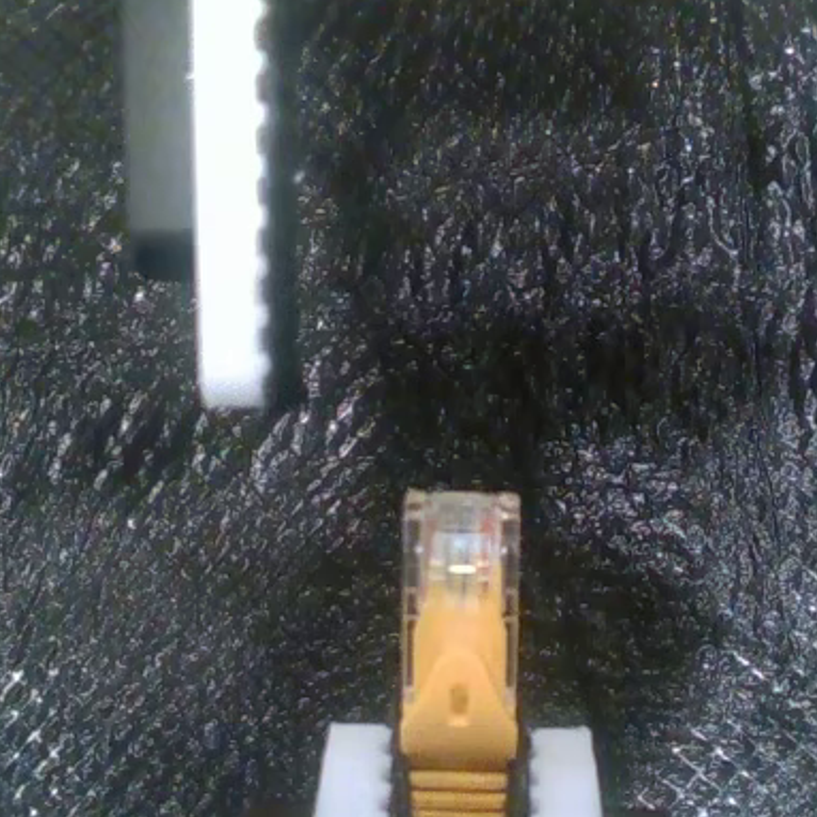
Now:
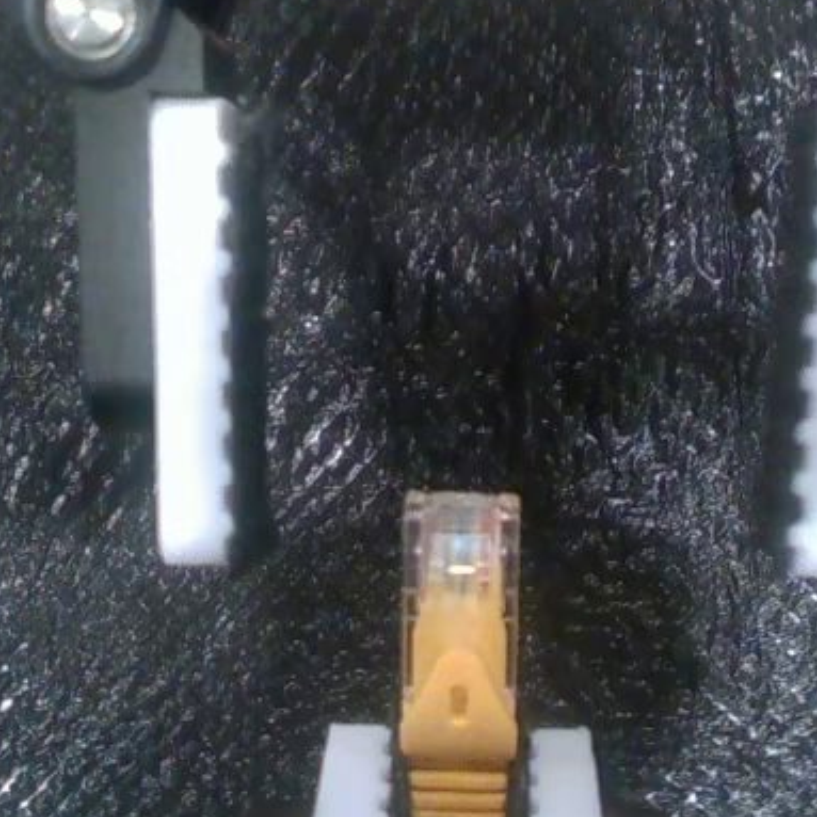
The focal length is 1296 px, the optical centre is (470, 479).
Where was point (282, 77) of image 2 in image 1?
[311, 64]
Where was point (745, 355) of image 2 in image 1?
[762, 322]
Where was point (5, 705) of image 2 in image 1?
[52, 673]
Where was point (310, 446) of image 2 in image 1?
[343, 418]
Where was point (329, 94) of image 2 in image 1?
[356, 78]
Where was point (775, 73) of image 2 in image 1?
[787, 50]
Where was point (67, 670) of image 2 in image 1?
[112, 639]
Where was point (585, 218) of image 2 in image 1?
[606, 193]
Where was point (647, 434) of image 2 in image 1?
[669, 400]
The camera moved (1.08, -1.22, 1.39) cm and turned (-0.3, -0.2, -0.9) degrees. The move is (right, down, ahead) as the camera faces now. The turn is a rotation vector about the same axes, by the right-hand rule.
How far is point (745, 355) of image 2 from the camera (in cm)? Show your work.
Same point in image 1: (762, 322)
Lens distortion: small
Corrected for the turn = (762, 322) rotated by (0.3, 0.2, 0.9) degrees = (769, 320)
Parallax in y = 320 - 355 = -35 px
Pixels from centre = 320 - 479 = -159 px
Depth = (focal length × move down - pixels from centre × move ahead) / parallax = (1296 × (-1.22) - (-159) × 1.39) / (-35) = (-1581.12 - (-221.01)) / (-35) = -1360.11 / (-35) = 38.9 cm
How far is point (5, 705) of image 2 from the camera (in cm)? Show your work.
Same point in image 1: (52, 673)
Lens distortion: small
Corrected for the turn = (52, 673) rotated by (0.3, 0.2, 0.9) degrees = (54, 659)
Parallax in x = 54 - 5 = 49 px
Pixels from centre = 54 - 470 = -416 px
Depth = (focal length × move right - pixels from centre × move ahead) / parallax = (1296 × 1.08 - (-416) × 1.39) / 49 = (1399.68 - (-578.24)) / 49 = 1977.92 / 49 = 40.4 cm
